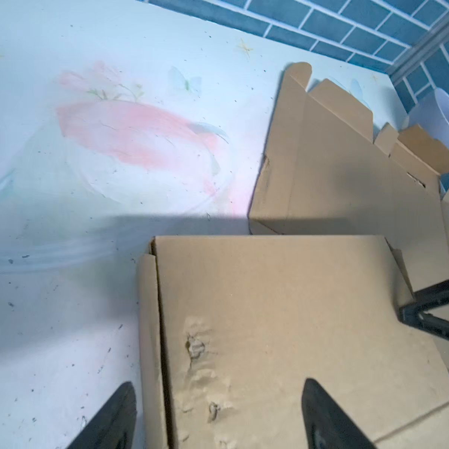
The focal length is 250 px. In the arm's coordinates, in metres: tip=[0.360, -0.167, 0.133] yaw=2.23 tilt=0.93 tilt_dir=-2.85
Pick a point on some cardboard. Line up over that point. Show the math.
Cardboard: pixel (267, 312)
Going straight down, the gripper lands at: (164, 376)
Gap right in the picture ≈ 0.077 m
Gap up in the picture ≈ 0.039 m
Picture right, in the arm's axes = (cos(yaw), sin(yaw)) = (cos(2.23), sin(2.23)) = (-0.612, 0.790)
Picture up, in the arm's axes = (-sin(yaw), cos(yaw)) = (-0.790, -0.612)
Move = gap right * picture right + gap up * picture up = 0.077 * (-0.612, 0.790) + 0.039 * (-0.790, -0.612) = (-0.078, 0.037) m
Goal = tip + move = (0.360, -0.167) + (-0.078, 0.037) = (0.282, -0.130) m
Distance to move = sqrt((-0.078)^2 + 0.037^2) = 0.086 m
Lined up before the move (within 0.02 m)? 0.086 >= 0.02, so no
